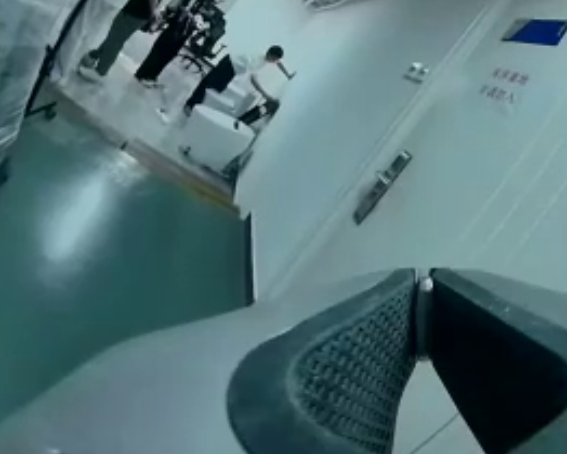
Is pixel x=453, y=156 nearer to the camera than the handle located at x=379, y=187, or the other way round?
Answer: pixel x=453, y=156
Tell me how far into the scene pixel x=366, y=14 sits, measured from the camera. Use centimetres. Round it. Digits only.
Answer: 268
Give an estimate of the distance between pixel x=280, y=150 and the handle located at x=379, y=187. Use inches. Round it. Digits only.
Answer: 65
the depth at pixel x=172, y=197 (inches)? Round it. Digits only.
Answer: 89
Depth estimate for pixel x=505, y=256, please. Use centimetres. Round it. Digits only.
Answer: 66
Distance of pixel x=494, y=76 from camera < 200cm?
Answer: Yes
